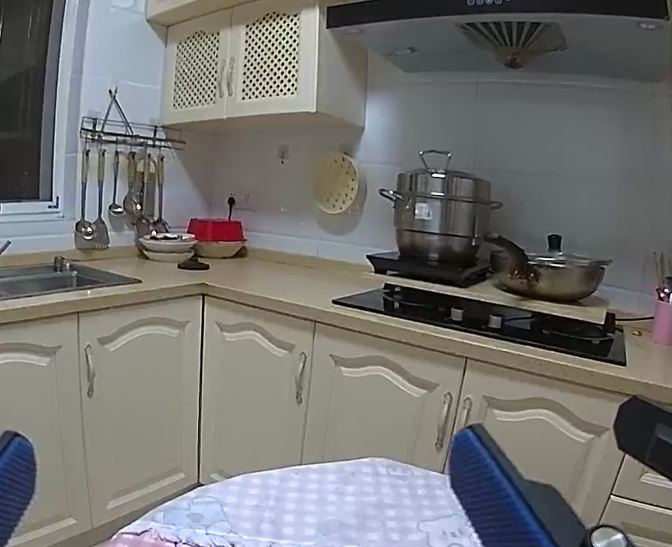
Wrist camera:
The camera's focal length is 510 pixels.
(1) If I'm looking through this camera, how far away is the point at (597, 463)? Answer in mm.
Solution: Approximately 918 mm.
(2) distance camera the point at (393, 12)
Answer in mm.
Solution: It's 1164 mm away.
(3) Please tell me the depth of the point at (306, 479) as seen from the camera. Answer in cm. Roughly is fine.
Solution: Around 62 cm.
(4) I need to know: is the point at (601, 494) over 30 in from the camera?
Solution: Yes
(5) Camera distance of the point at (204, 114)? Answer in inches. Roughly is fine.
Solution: Estimated at 71 in.
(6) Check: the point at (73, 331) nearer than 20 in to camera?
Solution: No
